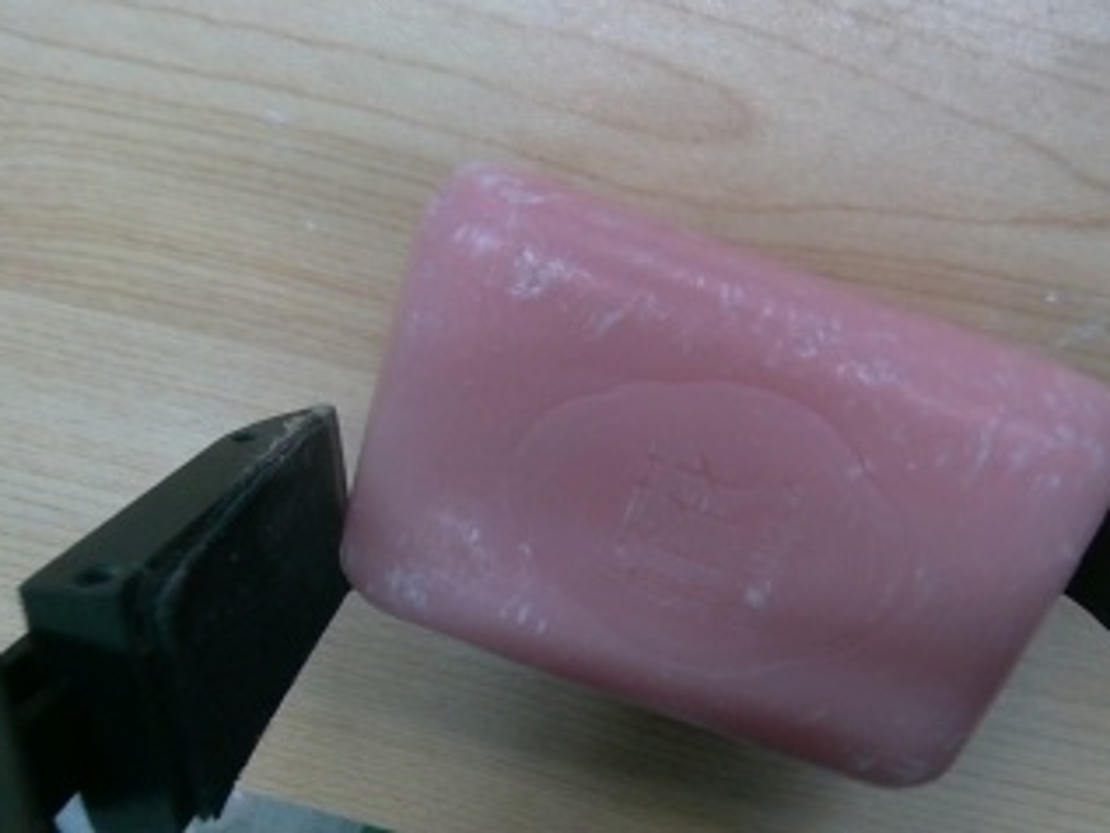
[request] Depth of the pink soap bar from the viewer?
[reply] 70 mm
[request] the pink soap bar, width
[reply] 46 mm
[request] I'm curious how long the pink soap bar is.
[reply] 67 mm
